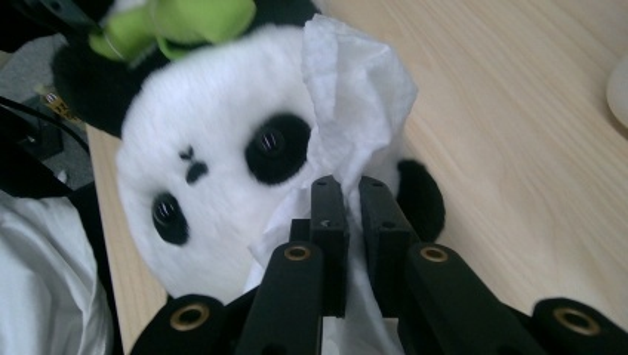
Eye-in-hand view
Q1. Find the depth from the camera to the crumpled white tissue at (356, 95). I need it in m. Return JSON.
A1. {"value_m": 0.101}

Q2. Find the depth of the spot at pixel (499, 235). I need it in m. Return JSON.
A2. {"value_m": 0.180}

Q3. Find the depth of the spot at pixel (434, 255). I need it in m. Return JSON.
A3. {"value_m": 0.070}

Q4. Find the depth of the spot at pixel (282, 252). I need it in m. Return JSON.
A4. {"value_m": 0.070}

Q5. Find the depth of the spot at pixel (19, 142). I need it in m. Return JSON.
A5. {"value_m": 1.145}

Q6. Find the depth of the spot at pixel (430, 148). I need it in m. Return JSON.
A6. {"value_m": 0.208}

